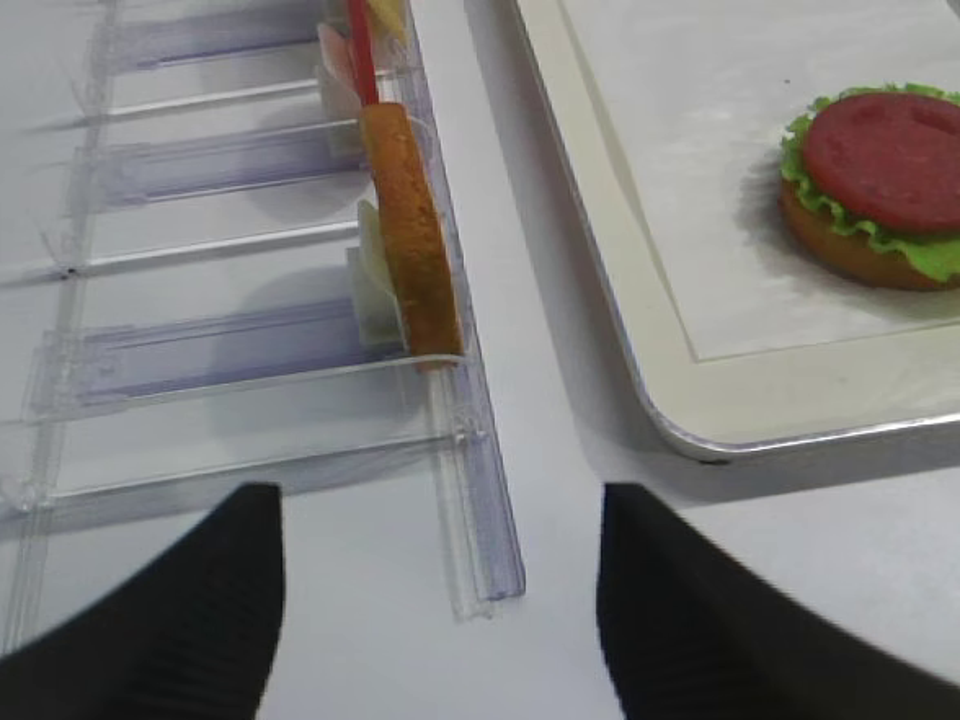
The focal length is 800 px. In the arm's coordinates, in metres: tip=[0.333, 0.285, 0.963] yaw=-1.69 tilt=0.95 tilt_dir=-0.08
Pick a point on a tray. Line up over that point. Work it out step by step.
Tray: at (681, 408)
Spot straight below the gripper: (466, 716)
Error right in the picture ~ 0.085 m
Error up in the picture ~ 0.106 m
Picture right, in the arm's axes = (cos(yaw), sin(yaw)) = (cos(-1.69), sin(-1.69)) = (-0.119, -0.993)
Picture up, in the arm's axes = (-sin(yaw), cos(yaw)) = (0.993, -0.119)
Move = error right * picture right + error up * picture up = 0.085 * (-0.119, -0.993) + 0.106 * (0.993, -0.119) = (0.095, -0.097) m
New position = tip + move = (0.333, 0.285) + (0.095, -0.097) = (0.428, 0.188) m
Distance to move = sqrt(0.095**2 + (-0.097)**2) = 0.136 m
Lined up before the move (within 0.02 m)? 0.136 >= 0.02, so no
